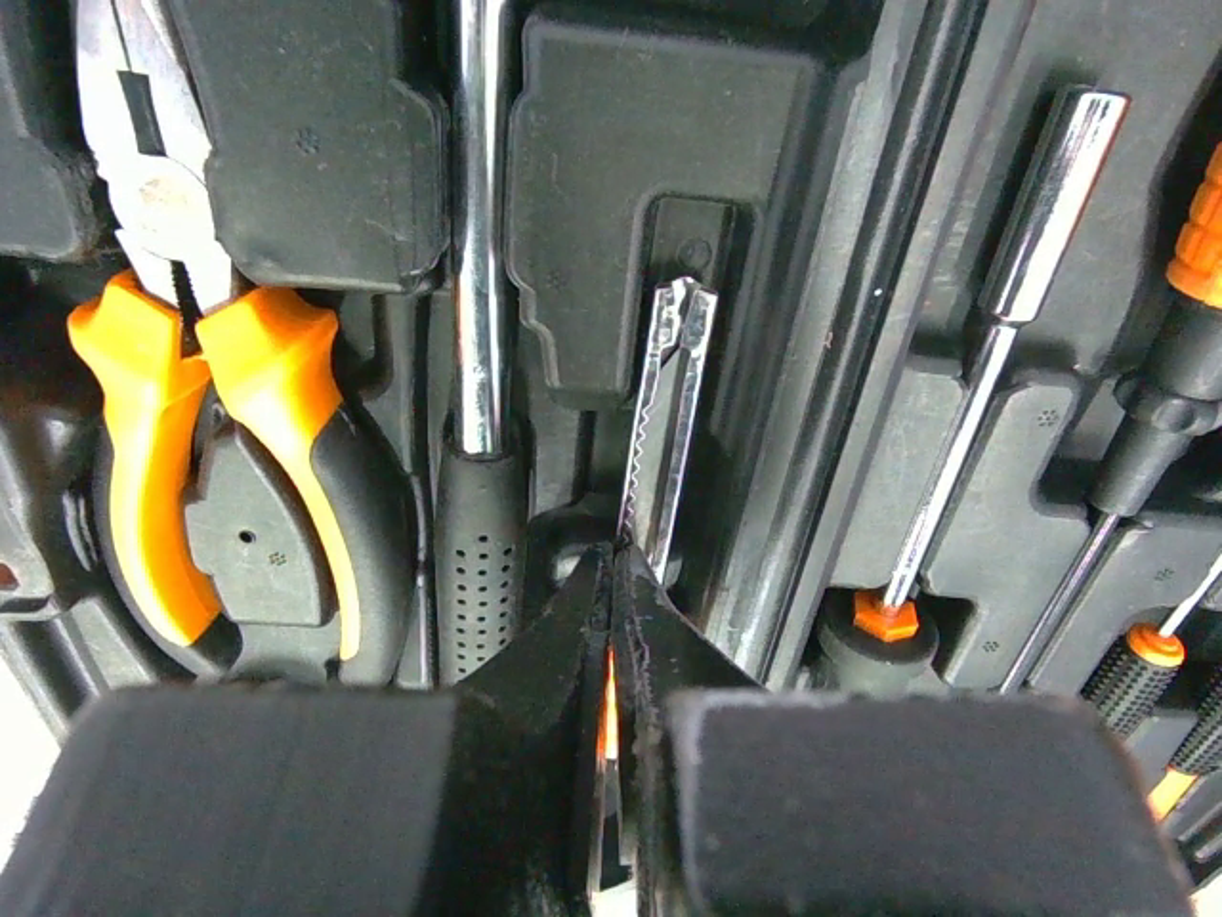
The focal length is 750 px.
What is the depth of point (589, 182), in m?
0.10
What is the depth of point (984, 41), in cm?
8.8
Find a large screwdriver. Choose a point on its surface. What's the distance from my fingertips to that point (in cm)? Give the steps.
Where the fingertips would meet: pixel (614, 560), depth: about 14.9 cm
Large screwdriver: pixel (1083, 119), depth: about 10.3 cm
Forward = object depth - fingertip depth = 10.3 - 14.9 = -4.6 cm
Right of the fingertips: about 6.5 cm
Down from the fingertips: about -6.7 cm
Total distance = sqrt(forward^2 + right^2 + down^2) = sqrt((-4.6)^2 + 6.5^2 + (-6.7)^2) = 10.4 cm
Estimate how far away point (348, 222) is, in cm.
10.6
